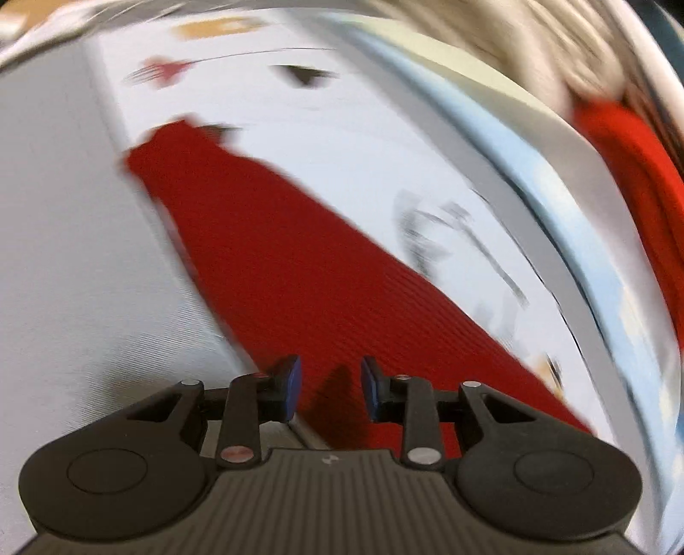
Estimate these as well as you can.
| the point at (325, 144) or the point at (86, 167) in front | The point at (86, 167). |
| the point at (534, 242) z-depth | 36.0 cm. |
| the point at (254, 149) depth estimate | 25.4 cm. |
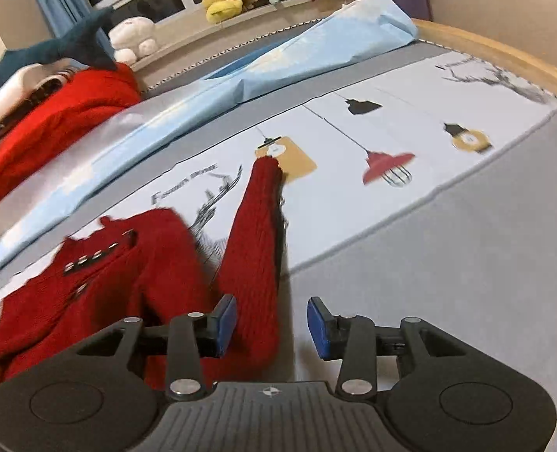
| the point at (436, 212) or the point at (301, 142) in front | The point at (436, 212). |
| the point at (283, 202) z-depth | 34.8 cm. |
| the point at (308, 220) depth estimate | 31.6 cm. |
